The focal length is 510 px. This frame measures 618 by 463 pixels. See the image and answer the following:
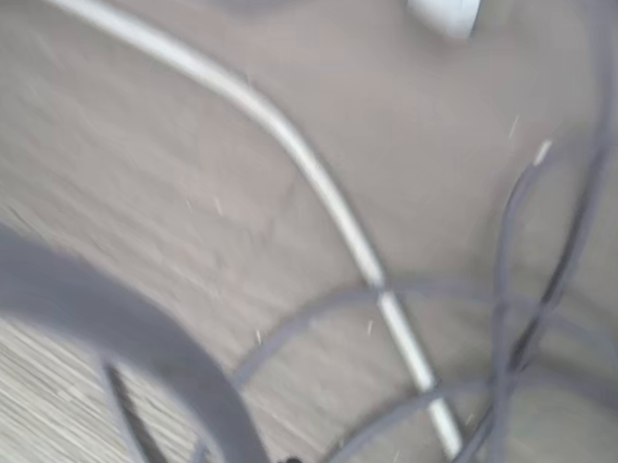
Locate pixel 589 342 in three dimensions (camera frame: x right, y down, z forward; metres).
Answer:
(0.119, 0.043, 0.233)

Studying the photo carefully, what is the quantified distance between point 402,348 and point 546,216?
90 millimetres

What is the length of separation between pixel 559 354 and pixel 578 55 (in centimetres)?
14.1

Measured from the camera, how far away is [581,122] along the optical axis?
10.20 inches

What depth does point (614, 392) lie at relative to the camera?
0.230 meters

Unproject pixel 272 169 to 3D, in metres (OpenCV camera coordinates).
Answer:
(-0.018, -0.028, 0.239)

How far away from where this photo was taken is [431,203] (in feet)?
0.792

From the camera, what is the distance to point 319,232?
0.768 feet

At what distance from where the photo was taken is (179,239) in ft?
0.744

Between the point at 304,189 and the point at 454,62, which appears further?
the point at 454,62

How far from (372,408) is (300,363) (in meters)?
0.034

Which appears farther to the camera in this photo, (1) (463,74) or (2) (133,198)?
(1) (463,74)

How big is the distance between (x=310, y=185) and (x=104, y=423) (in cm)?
12.9

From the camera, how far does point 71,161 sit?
0.230m

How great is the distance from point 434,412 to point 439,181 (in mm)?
95

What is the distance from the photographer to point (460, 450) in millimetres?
218

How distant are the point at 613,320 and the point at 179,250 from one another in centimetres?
19.2

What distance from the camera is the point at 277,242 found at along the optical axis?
0.757ft

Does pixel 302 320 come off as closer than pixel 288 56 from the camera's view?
Yes

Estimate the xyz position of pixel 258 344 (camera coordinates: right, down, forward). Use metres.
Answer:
(-0.023, 0.044, 0.220)

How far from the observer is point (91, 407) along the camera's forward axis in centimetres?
20.9
